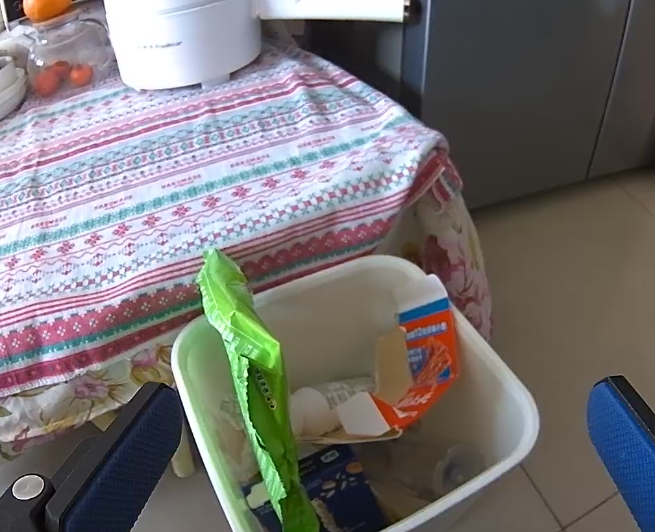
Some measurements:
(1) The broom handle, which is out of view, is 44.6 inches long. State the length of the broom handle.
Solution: 44.6 inches
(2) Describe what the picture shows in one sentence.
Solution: A gripper with blue pads is held above an open bin of discarded packaging, next to a table covered with a patterned striped cloth.
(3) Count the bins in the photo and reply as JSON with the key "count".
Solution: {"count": 1}
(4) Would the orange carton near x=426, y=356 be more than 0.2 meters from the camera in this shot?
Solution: Yes
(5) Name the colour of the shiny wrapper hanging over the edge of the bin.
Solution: Bright green
